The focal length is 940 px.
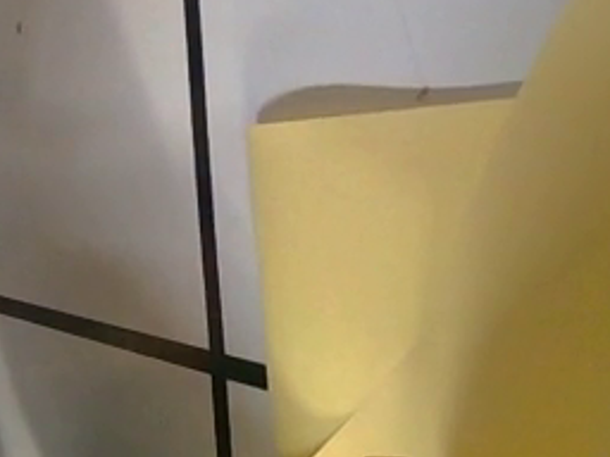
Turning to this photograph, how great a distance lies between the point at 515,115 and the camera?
0.323ft

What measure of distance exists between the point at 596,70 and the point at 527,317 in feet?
0.090

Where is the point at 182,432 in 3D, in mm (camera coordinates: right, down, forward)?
(-20, 34, 160)

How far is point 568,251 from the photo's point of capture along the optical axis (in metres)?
0.096

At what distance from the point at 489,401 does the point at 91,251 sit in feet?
0.298

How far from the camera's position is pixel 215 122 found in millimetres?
141

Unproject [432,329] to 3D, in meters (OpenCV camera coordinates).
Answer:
(0.015, 0.012, 0.112)

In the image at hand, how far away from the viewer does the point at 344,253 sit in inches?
4.84

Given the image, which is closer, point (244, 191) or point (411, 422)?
point (411, 422)

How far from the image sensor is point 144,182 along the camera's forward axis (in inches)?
6.20

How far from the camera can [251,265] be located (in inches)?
5.51

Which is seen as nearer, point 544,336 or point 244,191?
point 544,336

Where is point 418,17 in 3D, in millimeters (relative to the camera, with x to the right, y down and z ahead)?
(13, -25, 110)

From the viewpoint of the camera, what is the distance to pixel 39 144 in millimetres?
182

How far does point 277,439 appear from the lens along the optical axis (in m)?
0.140

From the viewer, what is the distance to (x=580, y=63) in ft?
0.301

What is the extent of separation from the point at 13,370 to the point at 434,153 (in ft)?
0.419

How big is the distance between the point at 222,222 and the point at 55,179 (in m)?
0.050
